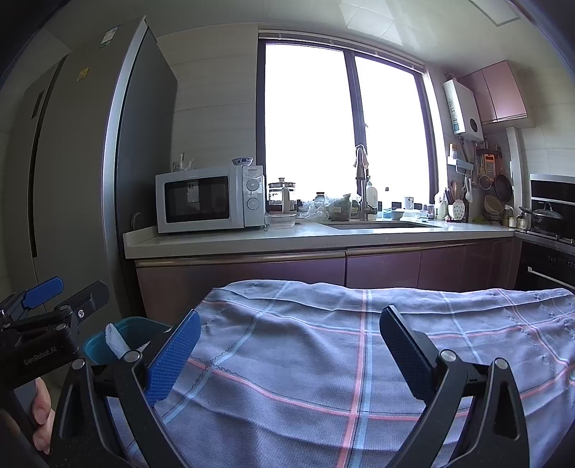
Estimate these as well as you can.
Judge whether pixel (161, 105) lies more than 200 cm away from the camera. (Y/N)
N
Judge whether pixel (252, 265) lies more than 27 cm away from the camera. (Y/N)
Y
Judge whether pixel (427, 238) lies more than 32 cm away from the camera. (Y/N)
Y
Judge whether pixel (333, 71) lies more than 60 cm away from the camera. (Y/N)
Y
